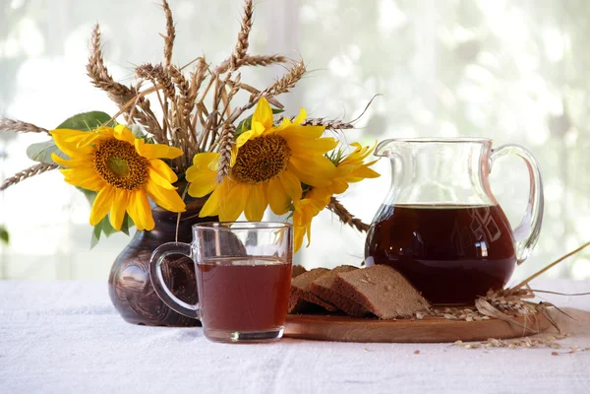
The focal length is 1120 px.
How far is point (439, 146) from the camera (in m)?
1.378
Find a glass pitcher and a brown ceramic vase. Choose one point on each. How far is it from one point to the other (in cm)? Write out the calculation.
Glass pitcher: pixel (451, 217), depth ≈ 135.4 cm
Brown ceramic vase: pixel (173, 270), depth ≈ 130.9 cm
Offset in the image plane ≈ 33.8 cm
Depth offset = 135.4 − 130.9 = 4.5 cm
Total distance = √(offset in the image plane² + depth offset²) = √(33.8² + 4.5²) = 34.1 cm
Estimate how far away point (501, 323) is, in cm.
125.8
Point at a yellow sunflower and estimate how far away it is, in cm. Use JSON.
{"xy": [265, 168], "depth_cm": 128.0}
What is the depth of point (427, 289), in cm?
135.0
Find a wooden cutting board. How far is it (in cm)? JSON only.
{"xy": [408, 329], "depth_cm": 123.3}
